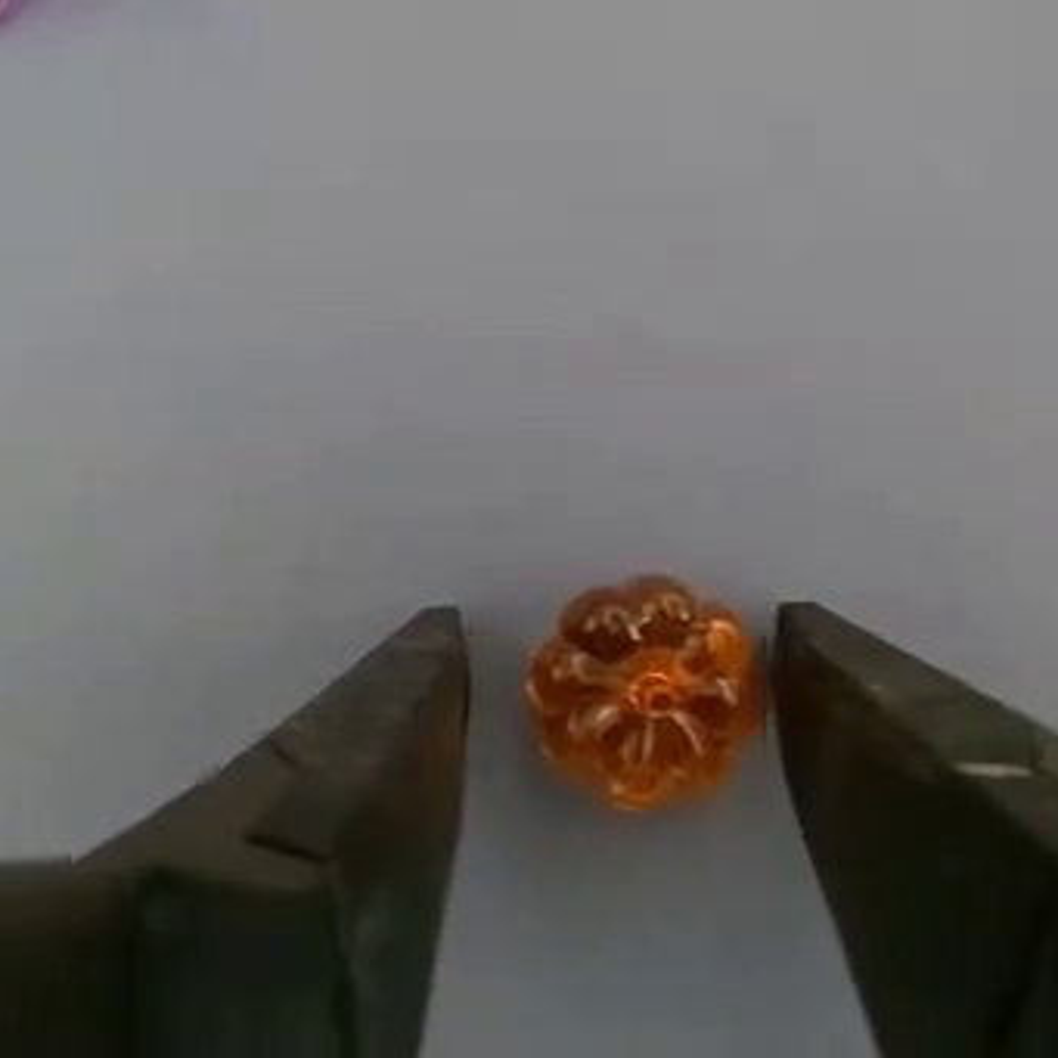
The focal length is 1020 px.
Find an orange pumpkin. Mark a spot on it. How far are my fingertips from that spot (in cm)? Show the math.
Where the fingertips would meet: pixel (612, 667), depth ≈ 10.9 cm
Orange pumpkin: pixel (646, 690), depth ≈ 10.1 cm
Ahead = object depth - fingertip depth = 10.1 - 10.9 = -0.8 cm
Right of the fingertips ≈ 0.3 cm
Down from the fingertips ≈ 0.1 cm
Distance = √(ahead² + right² + down²) = √((-0.8)² + 0.3² + 0.1²) = 0.9 cm
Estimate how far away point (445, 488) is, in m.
0.110
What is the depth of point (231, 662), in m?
0.109
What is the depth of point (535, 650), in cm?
10.9
